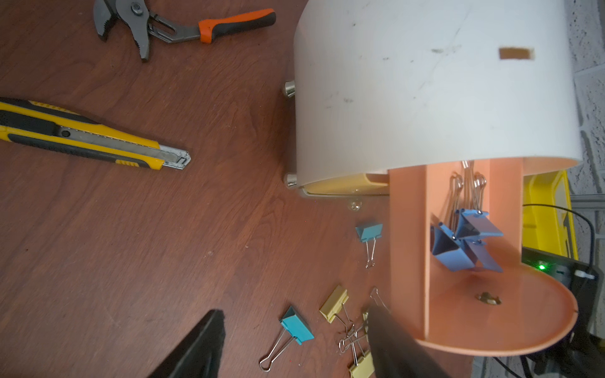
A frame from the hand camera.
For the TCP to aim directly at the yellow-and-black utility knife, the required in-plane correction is 196 mm to the left and 44 mm up.
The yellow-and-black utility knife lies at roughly 195 mm from the camera.
